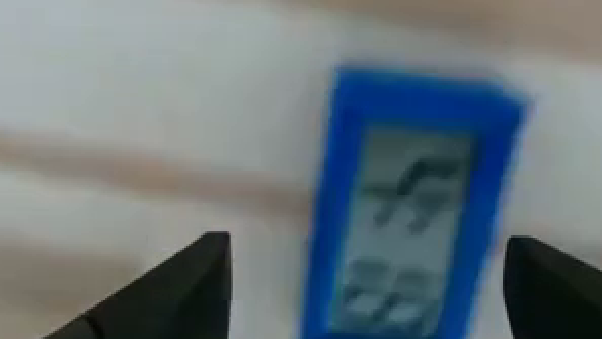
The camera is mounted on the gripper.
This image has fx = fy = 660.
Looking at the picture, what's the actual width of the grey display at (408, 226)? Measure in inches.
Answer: 0.8 in.
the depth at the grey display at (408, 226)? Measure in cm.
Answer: 12.7 cm.
